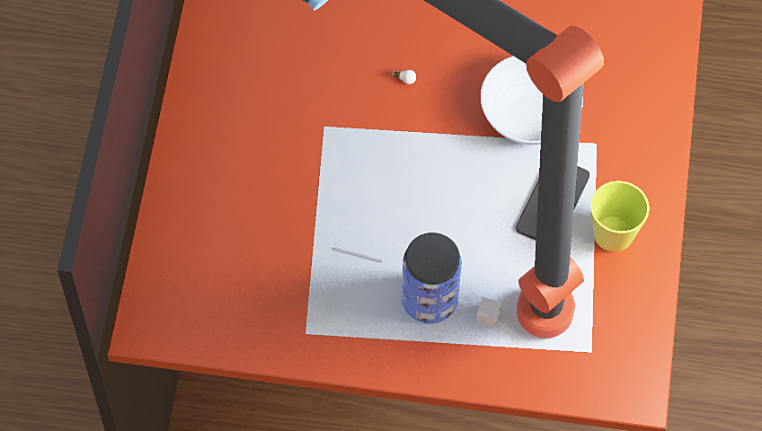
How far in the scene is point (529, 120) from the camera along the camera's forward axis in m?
3.40

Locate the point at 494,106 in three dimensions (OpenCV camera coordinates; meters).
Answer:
(0.181, -0.174, 3.399)

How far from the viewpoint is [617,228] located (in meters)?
3.32

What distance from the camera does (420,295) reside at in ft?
10.36

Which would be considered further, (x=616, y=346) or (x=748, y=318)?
(x=748, y=318)

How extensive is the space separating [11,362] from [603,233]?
4.641 ft

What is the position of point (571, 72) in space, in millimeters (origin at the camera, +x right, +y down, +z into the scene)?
(233, -176, 2618)

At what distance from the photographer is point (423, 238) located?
314.1 centimetres

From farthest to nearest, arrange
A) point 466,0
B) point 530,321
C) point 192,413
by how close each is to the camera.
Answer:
point 192,413 → point 530,321 → point 466,0

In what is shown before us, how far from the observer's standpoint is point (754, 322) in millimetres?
4199

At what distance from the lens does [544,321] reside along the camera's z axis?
10.538ft

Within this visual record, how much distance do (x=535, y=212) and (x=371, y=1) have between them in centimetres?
46.7

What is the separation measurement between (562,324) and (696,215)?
1164 millimetres

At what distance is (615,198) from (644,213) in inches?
2.46

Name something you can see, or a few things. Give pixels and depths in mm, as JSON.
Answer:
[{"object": "cup", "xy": [617, 215], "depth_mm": 3321}, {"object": "block", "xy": [488, 312], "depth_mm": 3223}]

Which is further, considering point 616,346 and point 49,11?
point 49,11

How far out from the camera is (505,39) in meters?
2.67

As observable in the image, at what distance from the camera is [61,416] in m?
4.10
